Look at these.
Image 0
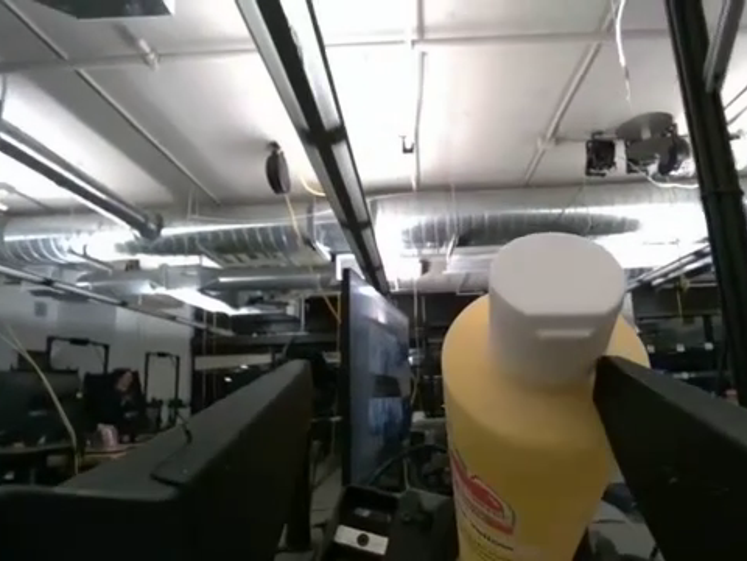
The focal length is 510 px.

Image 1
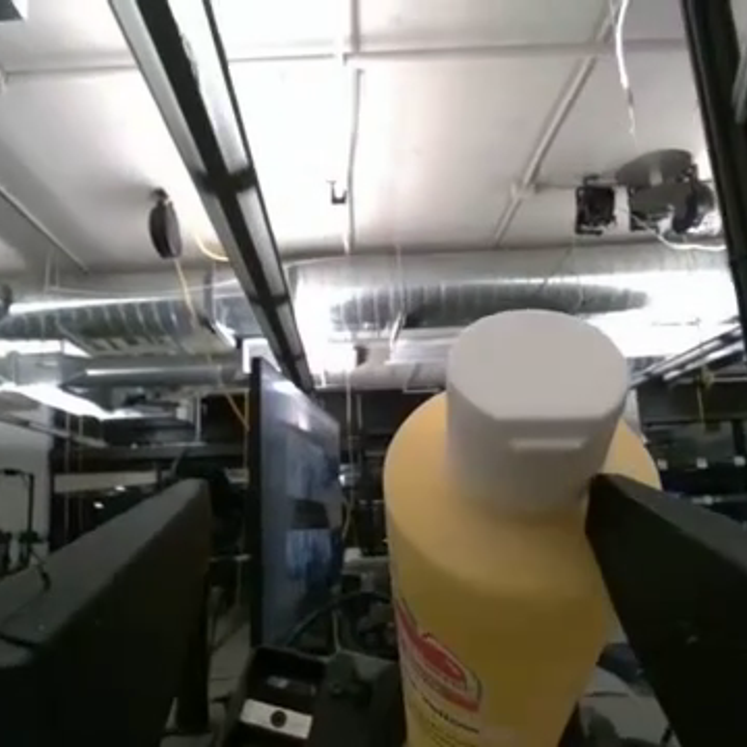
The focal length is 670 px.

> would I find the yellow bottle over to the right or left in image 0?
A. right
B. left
A
